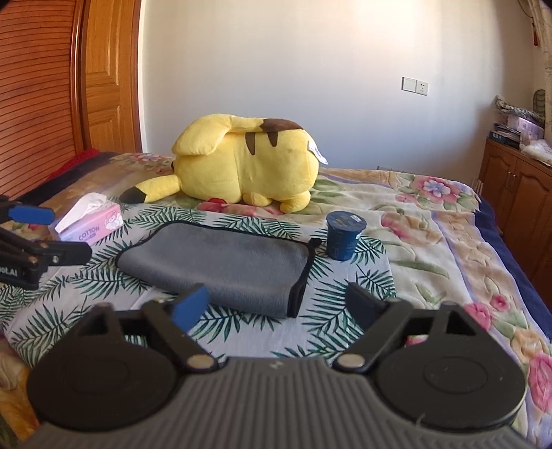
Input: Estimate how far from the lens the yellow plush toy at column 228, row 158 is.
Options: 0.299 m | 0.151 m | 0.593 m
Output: 0.593 m
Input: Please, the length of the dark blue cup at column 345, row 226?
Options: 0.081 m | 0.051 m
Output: 0.081 m
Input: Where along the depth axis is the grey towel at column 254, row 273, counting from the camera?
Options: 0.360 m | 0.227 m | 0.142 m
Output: 0.360 m
